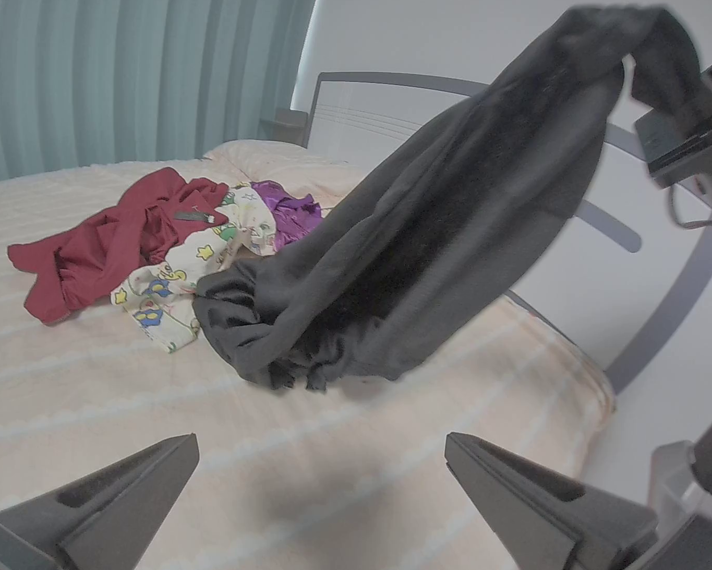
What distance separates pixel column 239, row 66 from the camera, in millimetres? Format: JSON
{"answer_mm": 1122}
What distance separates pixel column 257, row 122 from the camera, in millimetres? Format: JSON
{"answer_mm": 1398}
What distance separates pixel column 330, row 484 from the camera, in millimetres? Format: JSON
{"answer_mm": 202}
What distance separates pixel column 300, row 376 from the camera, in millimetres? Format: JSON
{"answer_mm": 288}
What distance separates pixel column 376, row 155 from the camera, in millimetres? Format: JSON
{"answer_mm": 906}
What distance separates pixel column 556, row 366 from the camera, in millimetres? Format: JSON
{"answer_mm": 457}
